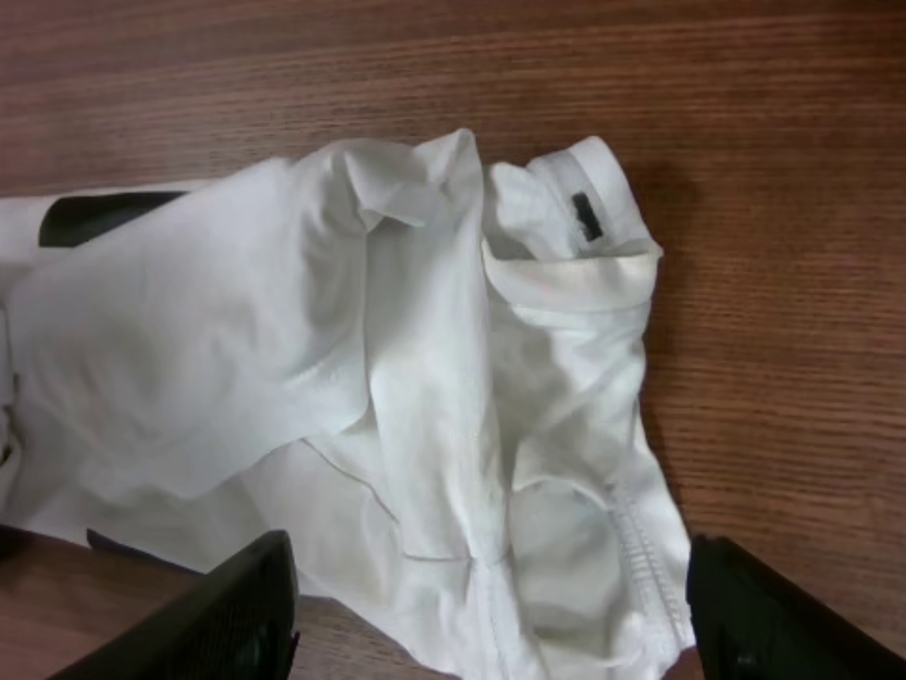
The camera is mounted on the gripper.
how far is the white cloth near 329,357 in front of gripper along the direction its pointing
88 millimetres in the pointing direction.
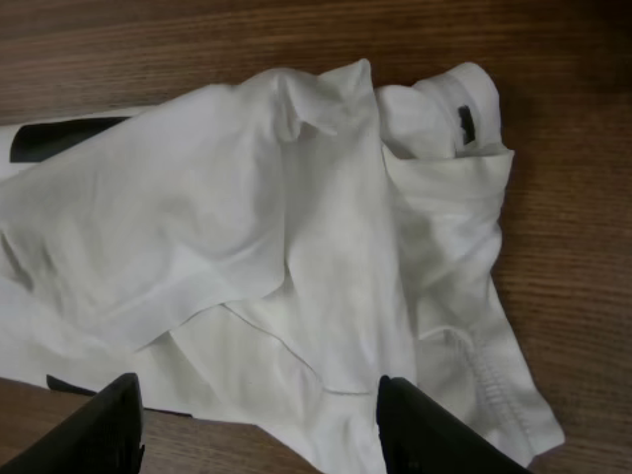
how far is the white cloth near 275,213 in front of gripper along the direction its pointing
77 millimetres in the pointing direction.
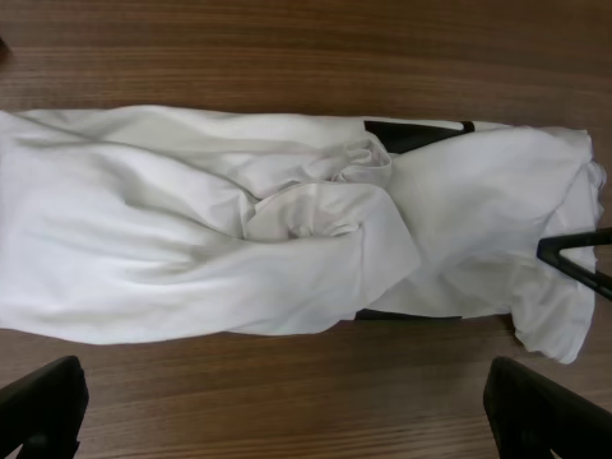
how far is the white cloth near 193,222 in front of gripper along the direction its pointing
151 millimetres in the pointing direction.
